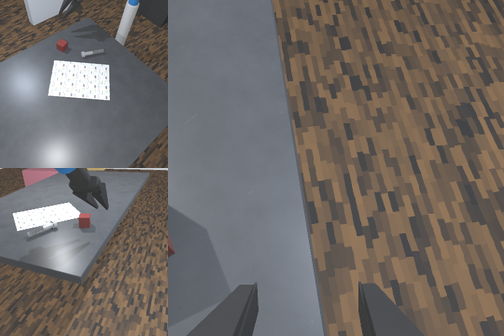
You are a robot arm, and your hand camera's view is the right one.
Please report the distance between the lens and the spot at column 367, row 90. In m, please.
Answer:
1.207 m
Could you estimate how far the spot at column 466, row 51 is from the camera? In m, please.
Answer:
1.340 m
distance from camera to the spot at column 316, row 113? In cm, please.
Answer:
114.1 cm
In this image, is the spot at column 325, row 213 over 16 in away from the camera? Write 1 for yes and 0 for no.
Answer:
1
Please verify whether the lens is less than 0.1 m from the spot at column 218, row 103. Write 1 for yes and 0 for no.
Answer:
0
